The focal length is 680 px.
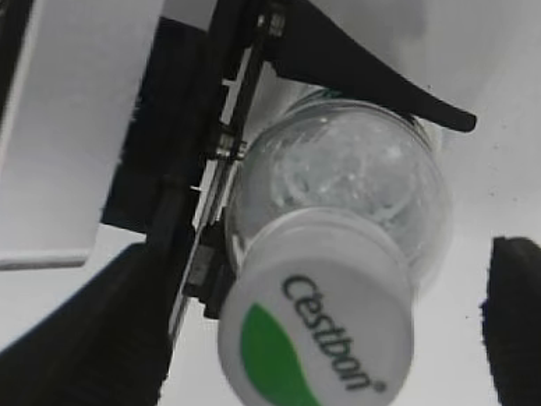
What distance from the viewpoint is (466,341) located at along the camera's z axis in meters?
0.292

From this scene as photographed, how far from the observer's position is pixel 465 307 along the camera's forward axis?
0.946 feet

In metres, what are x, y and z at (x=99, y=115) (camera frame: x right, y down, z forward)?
(-0.033, -0.017, 0.138)

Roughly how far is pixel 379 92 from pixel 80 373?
0.477 ft

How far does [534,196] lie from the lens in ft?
0.887

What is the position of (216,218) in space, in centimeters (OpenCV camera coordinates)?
(-1.8, 0.5, 23.7)

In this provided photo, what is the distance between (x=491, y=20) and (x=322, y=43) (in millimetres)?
89

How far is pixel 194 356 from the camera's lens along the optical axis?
31.5 cm

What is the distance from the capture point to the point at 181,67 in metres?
0.198

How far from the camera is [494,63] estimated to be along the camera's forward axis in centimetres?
25.9

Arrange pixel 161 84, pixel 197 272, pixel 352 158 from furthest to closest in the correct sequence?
pixel 197 272 > pixel 161 84 > pixel 352 158

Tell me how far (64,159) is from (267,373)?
0.194ft

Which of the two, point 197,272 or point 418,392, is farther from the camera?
point 418,392

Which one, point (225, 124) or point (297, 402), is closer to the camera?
point (297, 402)

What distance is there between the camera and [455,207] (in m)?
0.277

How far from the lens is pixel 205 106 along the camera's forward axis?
19.7 centimetres

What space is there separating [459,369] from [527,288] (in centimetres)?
21.2

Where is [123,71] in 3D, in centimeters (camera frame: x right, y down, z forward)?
(-2.9, -2.6, 13.7)

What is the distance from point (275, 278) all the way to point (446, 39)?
0.595ft

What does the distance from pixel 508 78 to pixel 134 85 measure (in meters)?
0.173

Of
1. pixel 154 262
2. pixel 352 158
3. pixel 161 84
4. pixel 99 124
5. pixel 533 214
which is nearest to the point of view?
pixel 154 262

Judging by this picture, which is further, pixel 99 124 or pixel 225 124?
pixel 225 124

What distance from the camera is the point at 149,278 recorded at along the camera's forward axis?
0.111 m
